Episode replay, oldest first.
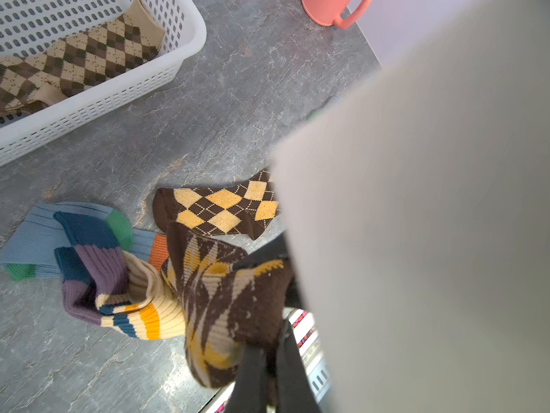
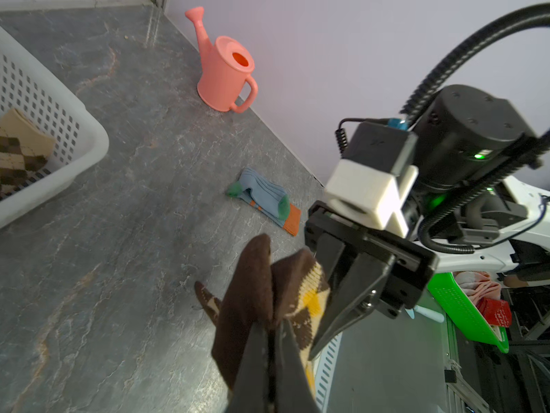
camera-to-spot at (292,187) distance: 0.610 m
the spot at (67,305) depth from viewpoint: 0.271 m
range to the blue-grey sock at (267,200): 0.518 m
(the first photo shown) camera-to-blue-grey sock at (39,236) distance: 0.260 m
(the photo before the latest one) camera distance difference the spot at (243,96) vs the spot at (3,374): 0.162 m
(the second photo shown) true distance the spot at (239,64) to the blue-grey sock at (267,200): 0.278 m
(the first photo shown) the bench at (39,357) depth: 0.265 m
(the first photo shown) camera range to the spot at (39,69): 0.286 m
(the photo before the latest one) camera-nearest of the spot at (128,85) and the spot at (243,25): the spot at (128,85)
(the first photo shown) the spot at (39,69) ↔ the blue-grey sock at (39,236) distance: 0.205 m
